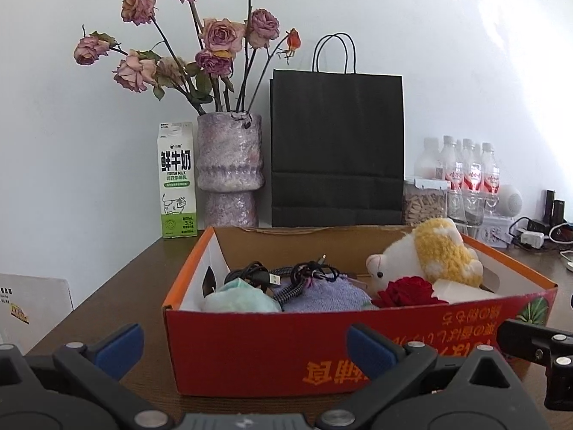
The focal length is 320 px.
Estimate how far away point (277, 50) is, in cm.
59.1
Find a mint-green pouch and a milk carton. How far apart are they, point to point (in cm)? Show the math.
Mint-green pouch: pixel (240, 300), depth ≈ 22.6 cm
Milk carton: pixel (176, 181), depth ≈ 61.1 cm
Offset across the image ≈ 21.3 cm
Depth offset = 61.1 - 22.6 = 38.5 cm
Total distance = √(offset across the image² + depth offset²) = √(21.3² + 38.5²) = 44.0 cm
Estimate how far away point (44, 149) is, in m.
0.708
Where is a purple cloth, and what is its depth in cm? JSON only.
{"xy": [327, 297], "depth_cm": 28.2}
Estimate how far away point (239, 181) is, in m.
0.579
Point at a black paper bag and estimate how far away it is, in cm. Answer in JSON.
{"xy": [337, 153], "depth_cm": 55.8}
